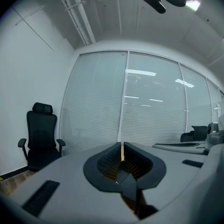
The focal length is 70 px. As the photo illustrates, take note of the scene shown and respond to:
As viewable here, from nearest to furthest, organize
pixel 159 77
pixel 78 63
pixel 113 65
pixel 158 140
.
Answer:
pixel 158 140
pixel 159 77
pixel 113 65
pixel 78 63

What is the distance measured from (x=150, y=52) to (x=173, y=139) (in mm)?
1582

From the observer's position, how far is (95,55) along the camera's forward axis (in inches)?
42.42

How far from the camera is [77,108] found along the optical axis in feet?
3.318

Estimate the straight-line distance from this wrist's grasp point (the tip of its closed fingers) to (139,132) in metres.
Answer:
0.806

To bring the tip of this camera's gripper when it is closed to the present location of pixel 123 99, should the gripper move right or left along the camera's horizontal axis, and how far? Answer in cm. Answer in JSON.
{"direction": "right", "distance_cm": 12.6}

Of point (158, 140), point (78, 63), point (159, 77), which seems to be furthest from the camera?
point (78, 63)

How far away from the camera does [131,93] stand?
877 mm

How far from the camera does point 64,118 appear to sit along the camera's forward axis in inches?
41.28

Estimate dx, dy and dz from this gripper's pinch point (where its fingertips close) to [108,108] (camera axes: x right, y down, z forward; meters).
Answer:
(-0.077, -0.104, 0.810)

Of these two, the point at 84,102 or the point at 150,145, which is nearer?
the point at 150,145

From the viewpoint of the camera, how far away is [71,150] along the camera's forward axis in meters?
0.973

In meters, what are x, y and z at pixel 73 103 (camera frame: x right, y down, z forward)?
(-0.633, -0.138, 1.034)

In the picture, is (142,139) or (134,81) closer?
(142,139)

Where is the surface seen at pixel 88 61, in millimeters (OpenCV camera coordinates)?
(-490, -960, 1086)

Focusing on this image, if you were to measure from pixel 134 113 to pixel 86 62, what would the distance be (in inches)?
50.42

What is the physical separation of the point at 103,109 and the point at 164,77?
111.7cm

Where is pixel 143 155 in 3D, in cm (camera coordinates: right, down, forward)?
(3.3, 4.9, 6.0)

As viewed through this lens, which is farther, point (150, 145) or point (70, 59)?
point (70, 59)

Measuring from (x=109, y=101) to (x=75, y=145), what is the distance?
0.892 metres

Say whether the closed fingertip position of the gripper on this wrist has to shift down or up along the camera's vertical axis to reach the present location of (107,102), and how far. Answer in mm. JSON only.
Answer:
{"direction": "up", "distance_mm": 178}

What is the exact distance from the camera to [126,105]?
87.3 cm

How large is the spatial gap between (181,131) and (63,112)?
6.485 ft

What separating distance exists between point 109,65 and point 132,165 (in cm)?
127.3

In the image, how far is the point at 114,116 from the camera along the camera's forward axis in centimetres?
89.3

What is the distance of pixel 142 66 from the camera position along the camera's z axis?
0.884 metres

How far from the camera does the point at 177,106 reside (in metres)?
0.724
